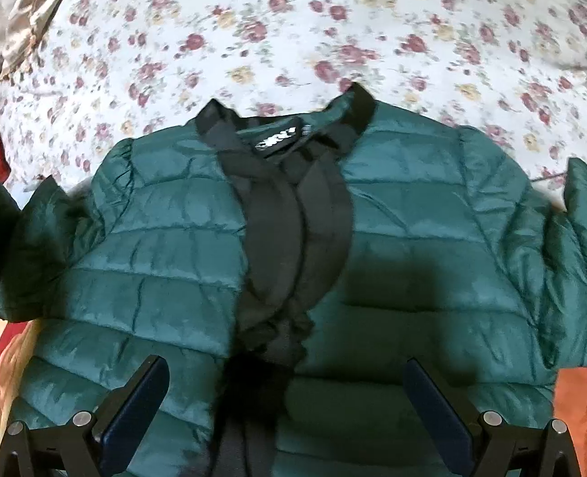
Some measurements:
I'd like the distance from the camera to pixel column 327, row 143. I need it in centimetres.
Maybe 22.9 cm.

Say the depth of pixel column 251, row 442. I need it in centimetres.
Its depth is about 11.8 cm.

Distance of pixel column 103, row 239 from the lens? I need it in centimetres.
It's 23.6 cm away.

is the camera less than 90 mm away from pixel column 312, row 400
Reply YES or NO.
NO

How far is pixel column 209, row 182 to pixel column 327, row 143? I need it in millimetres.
It's about 110 mm.

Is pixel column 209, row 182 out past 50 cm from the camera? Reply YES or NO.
NO

